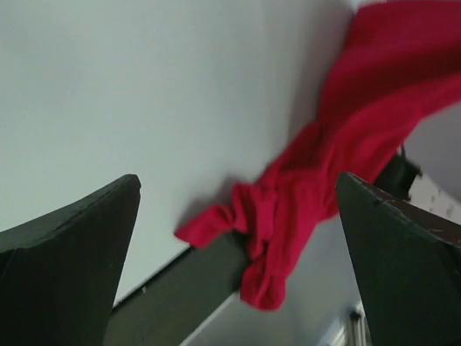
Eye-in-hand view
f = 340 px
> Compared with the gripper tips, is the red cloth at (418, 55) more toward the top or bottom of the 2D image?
top
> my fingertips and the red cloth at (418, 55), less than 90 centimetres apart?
yep
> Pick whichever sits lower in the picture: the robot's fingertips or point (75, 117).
the robot's fingertips
